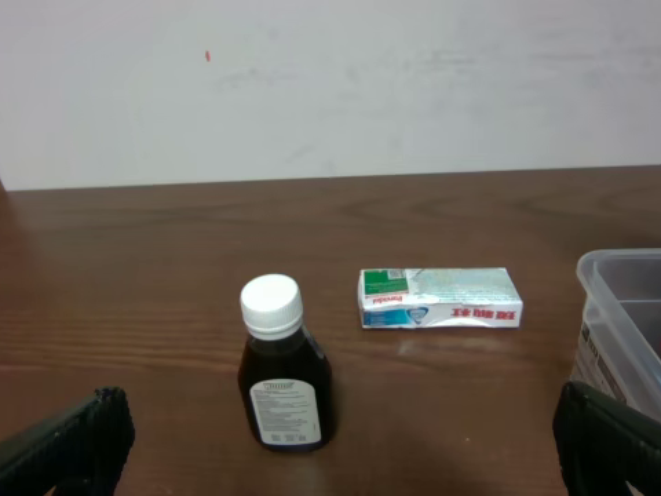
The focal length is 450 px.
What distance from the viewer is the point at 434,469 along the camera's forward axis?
252mm

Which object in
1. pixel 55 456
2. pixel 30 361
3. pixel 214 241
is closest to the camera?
pixel 55 456

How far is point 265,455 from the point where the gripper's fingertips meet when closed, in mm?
199

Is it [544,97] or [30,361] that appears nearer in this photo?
[30,361]

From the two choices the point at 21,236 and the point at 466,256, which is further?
the point at 21,236

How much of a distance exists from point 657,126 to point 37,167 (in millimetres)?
822

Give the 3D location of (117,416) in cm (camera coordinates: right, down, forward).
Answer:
(-4.4, 3.5, 9.1)

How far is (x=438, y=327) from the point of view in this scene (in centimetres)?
34.9

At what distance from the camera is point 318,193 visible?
570 millimetres

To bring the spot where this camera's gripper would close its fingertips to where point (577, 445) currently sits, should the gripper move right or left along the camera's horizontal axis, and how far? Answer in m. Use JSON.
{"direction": "right", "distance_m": 0.049}

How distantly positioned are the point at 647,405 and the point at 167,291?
1.217ft

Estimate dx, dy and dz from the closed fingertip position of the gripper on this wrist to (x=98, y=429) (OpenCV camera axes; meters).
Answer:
(-0.043, 0.000, -0.012)

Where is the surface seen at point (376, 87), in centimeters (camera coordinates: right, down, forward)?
(5.6, -19.3, 53.8)

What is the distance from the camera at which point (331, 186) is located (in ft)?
1.912

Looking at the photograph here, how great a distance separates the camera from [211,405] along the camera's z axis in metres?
0.303

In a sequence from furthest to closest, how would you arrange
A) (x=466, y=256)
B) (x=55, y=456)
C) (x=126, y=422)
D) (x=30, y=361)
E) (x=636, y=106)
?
(x=636, y=106)
(x=466, y=256)
(x=30, y=361)
(x=126, y=422)
(x=55, y=456)

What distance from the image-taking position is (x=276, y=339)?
224 millimetres

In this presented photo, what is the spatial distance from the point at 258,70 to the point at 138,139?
0.635ft

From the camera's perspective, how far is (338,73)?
0.533 meters

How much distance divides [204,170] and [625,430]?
0.603 m

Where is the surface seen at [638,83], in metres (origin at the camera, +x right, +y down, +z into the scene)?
(0.358, -0.192, 0.513)

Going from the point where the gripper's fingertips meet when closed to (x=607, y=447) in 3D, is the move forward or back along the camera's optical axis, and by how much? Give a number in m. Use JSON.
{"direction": "back", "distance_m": 0.019}

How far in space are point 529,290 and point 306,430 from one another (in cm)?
23.2

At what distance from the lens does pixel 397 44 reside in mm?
511

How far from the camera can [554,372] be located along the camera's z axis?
0.303 meters

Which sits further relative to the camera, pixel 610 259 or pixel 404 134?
pixel 404 134

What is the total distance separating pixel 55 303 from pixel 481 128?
0.507 m
